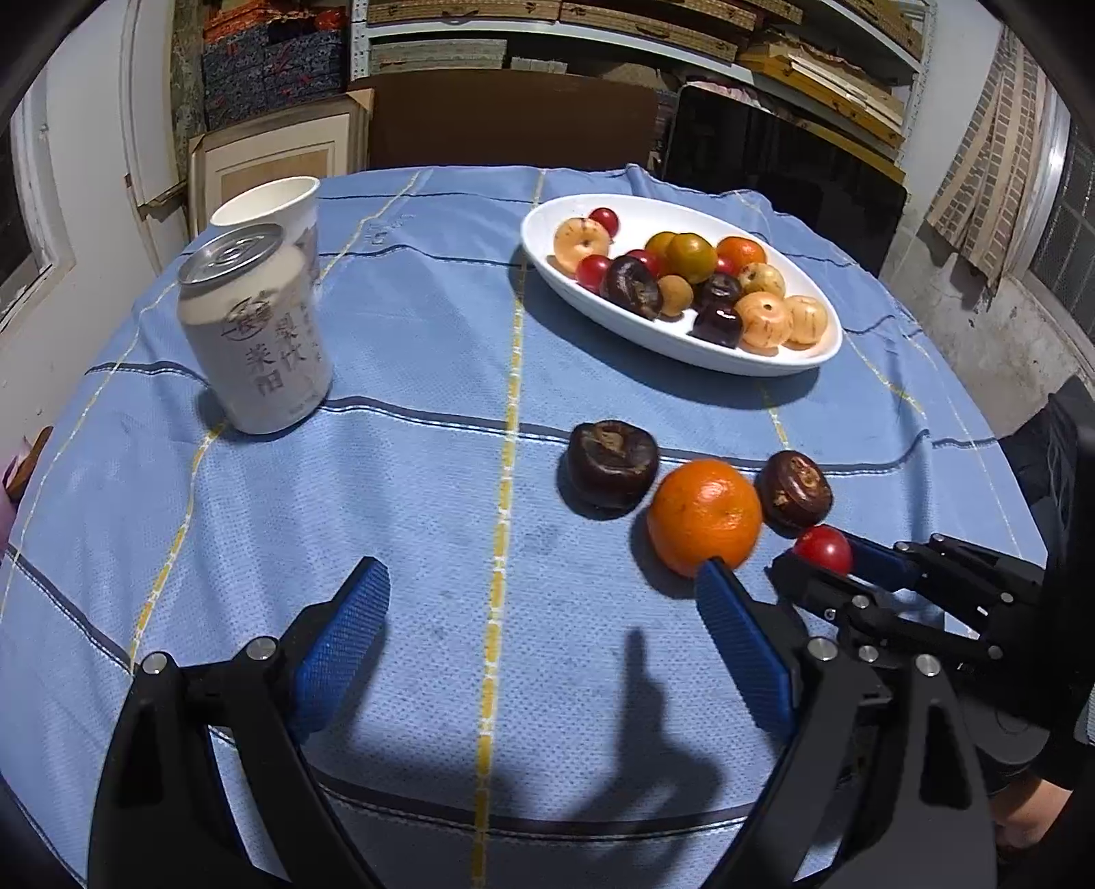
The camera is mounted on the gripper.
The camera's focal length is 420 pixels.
**If your gaze crosses the photo side to side and lands on the dark fruit @ column 610, row 455 later than the paper cup, which edge is it heading toward, right or left?
[a] left [b] right**
[b]

**With x increasing toward the image's left edge, which of the paper cup or the dark fruit @ column 610, row 455 has the smaller x?
[a] the dark fruit [b] the paper cup**
[a]

